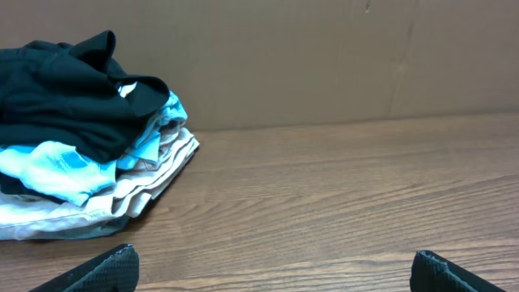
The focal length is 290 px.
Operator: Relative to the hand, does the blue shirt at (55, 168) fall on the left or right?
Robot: left
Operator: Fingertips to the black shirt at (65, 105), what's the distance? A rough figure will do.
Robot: 330 mm
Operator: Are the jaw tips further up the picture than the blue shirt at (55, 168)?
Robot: no
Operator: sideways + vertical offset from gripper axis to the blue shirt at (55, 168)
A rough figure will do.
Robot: left by 230 mm, down by 65 mm
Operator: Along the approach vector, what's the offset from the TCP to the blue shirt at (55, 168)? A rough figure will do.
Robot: 188 mm
